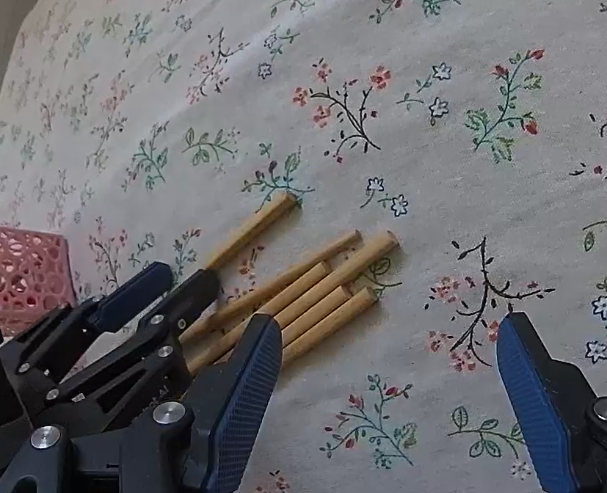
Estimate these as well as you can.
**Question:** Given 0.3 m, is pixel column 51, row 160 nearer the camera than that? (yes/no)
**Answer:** No.

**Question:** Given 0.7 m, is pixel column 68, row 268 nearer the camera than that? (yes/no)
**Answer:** Yes.

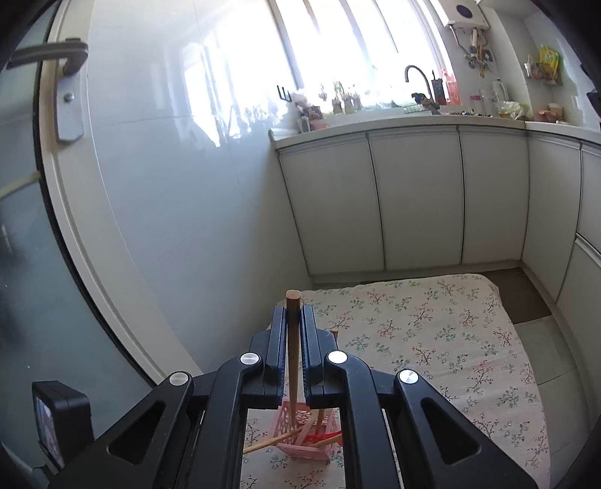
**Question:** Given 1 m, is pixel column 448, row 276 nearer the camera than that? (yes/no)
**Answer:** Yes.

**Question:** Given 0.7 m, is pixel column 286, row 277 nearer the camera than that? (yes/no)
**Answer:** No.

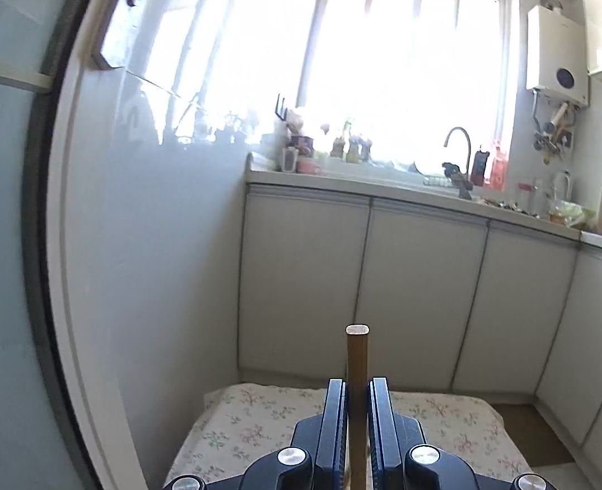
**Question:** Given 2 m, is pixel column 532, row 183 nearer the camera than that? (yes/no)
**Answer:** Yes.

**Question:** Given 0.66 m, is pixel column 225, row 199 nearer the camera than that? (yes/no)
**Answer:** No.

